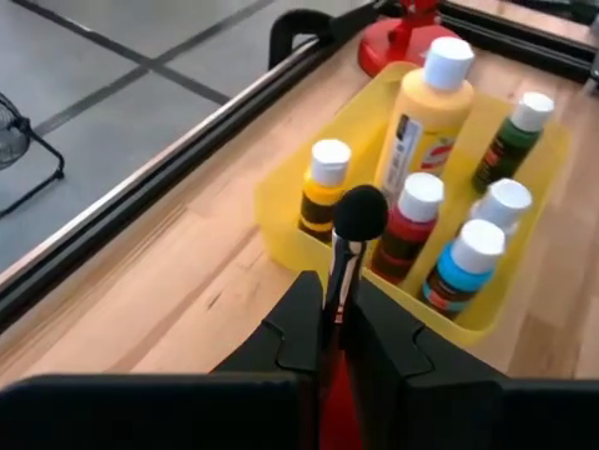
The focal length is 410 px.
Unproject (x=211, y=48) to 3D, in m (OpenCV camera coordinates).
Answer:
(-0.461, -0.923, 2.107)

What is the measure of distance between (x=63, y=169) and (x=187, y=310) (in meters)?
1.470

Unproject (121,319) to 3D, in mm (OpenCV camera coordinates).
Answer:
(-133, 70, 298)

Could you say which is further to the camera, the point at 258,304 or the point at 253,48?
the point at 253,48

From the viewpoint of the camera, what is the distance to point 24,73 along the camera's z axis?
73.60 inches

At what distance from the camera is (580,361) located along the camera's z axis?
0.304 meters

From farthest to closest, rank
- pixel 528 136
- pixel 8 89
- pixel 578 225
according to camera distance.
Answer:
pixel 8 89 → pixel 578 225 → pixel 528 136

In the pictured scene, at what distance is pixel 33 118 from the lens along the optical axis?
168.1 centimetres

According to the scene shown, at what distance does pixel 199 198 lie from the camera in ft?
1.229

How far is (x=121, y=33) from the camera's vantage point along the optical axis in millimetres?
2146

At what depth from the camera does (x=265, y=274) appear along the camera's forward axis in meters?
0.331

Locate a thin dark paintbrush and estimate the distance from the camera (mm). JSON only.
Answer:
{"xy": [342, 268], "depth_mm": 77}

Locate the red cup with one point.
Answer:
[336, 394]

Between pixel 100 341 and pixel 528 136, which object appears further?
pixel 528 136

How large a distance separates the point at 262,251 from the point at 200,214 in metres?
0.069

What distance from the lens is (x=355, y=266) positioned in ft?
0.252

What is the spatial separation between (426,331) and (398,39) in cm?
51.6

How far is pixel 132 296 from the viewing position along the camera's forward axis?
310mm

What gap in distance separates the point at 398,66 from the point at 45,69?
2063 millimetres
